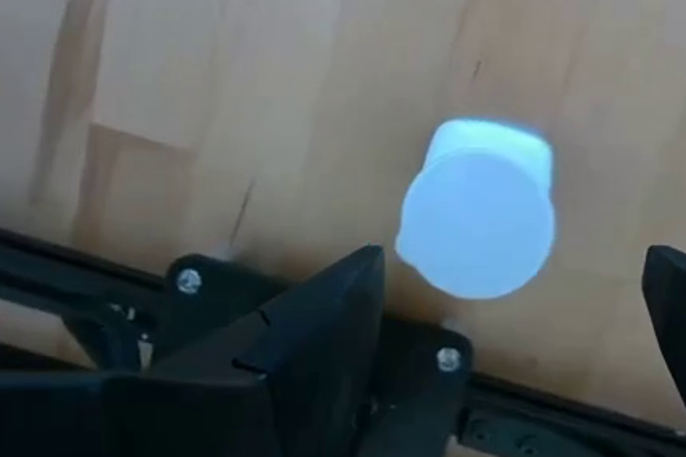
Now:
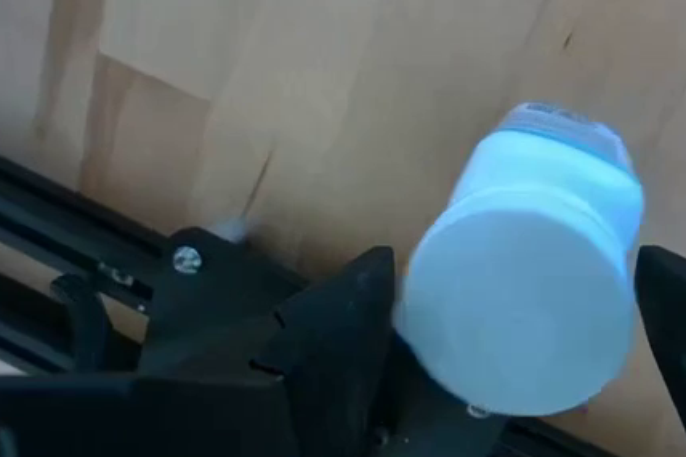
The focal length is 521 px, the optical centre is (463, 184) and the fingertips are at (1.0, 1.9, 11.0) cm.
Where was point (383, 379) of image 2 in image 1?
[375, 360]
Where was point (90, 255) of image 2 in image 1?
[93, 296]
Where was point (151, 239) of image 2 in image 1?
[148, 278]
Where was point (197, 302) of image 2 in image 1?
[198, 318]
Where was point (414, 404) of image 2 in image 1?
[396, 372]
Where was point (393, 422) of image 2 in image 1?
[380, 390]
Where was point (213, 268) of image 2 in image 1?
[213, 285]
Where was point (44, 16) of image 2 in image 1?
[39, 99]
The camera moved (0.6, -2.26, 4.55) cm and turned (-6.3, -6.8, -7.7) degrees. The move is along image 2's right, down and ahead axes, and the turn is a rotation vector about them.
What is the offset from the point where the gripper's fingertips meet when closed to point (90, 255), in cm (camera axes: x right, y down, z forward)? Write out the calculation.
Match in image 1: (93, 296)
Lens distortion: small
Without the rotation = (93, 296) rotated by (6.3, 6.8, 7.7) degrees = (176, 189)
Disparity in x = 176 - 90 = 86 px
Pixels from centre = 176 - 463 = -287 px
Depth = (focal length * move right - pixels from centre * move ahead) / disparity = (521 * 0.6 - (-287) * 4.55) / 86 = (312.6 - (-1305.85)) / 86 = 1618.45 / 86 = 18.8 cm
Right of the camera ≈ -13.7 cm
Down from the camera ≈ 2.6 cm
Offset = (right, down, depth) - fingertips = (-13.7, 2.6, 18.8) - (1.0, 1.9, 11.0) = (-14.7, 0.7, 7.8) cm
If I closed now, would that point be between the fingertips? no
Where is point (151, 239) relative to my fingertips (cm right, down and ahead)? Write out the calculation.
Match in image 1: (148, 278)
Lens distortion: small
Without the rotation = (148, 278) rotated by (6.3, 6.8, 7.7) degrees = (224, 180)
Disparity in x = 224 - 151 = 73 px
Pixels from centre = 224 - 463 = -239 px
Depth = (focal length * move right - pixels from centre * move ahead) / disparity = (521 * 0.6 - (-239) * 4.55) / 73 = (312.6 - (-1087.45)) / 73 = 1400.05 / 73 = 19.2 cm
Right of the camera = (x - centre x) * depth / focal length = (151 - 463) * 19.2 / 521 = -11.5 cm
Down from the camera = (y - centre y) * depth / focal length = (239 - 184) * 19.2 / 521 = 2.0 cm
Offset = (right, down, depth) - fingertips = (-11.5, 2.0, 19.2) - (1.0, 1.9, 11.0) = (-12.5, 0.1, 8.2) cm
If I closed now, would that point be between the fingertips? no
